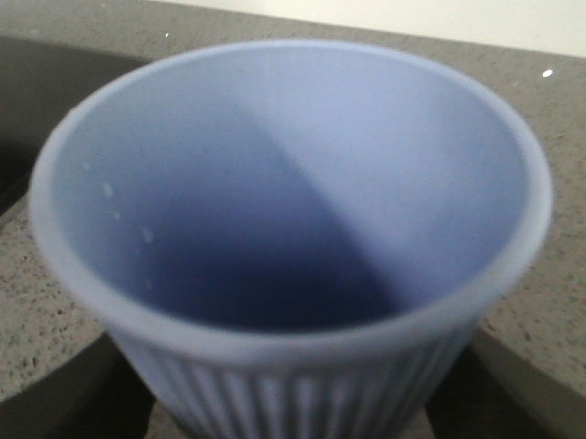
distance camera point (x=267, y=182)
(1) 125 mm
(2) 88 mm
1

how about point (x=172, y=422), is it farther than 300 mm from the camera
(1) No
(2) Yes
1

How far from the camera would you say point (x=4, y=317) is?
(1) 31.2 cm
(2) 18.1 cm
2

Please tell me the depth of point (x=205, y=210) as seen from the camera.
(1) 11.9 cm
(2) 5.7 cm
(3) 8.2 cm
1

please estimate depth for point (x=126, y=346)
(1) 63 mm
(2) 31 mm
1

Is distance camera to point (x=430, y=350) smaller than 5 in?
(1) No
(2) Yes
2

